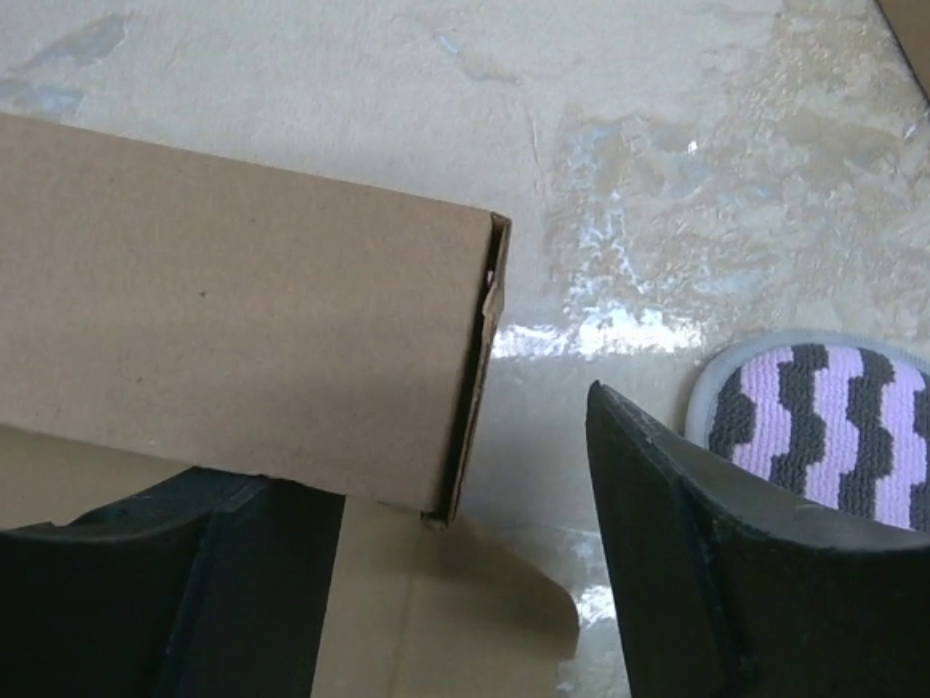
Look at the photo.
Q1. Pushing the striped cloth at (842, 426) from its right side in the image, would it travel toward the edge or the middle of the photo?
[A] the edge [B] the middle
A1. B

Q2. Cutting the print down the middle and keeping only the right piece, would you still have most of the striped cloth at (842, 426)?
[A] yes [B] no
A2. A

